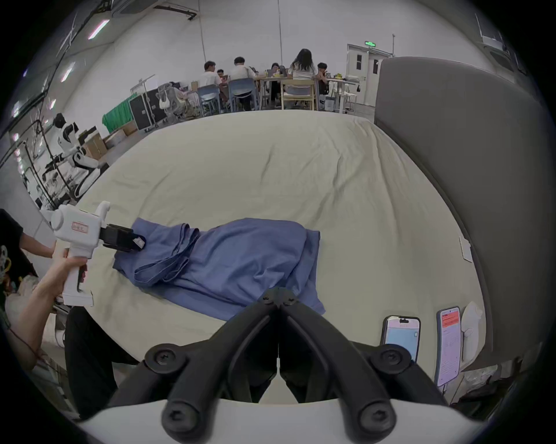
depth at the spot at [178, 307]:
23.5 centimetres
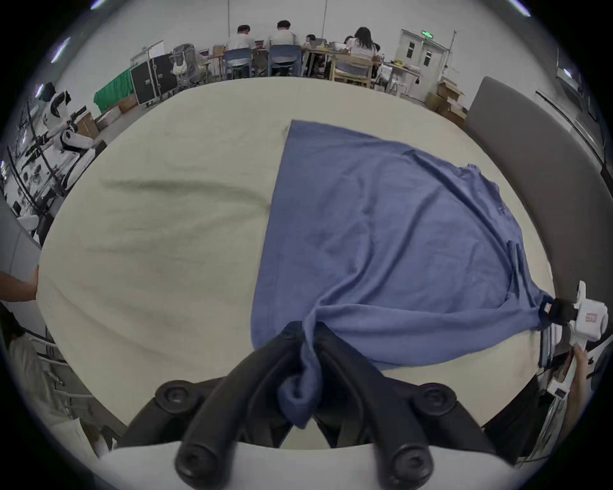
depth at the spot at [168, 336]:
14.7 centimetres
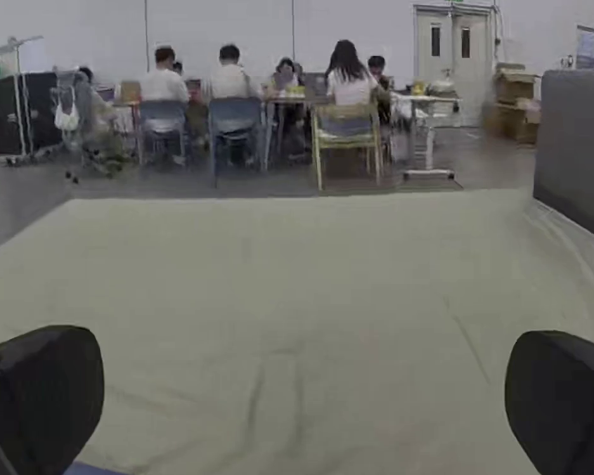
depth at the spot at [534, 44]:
514.2 centimetres
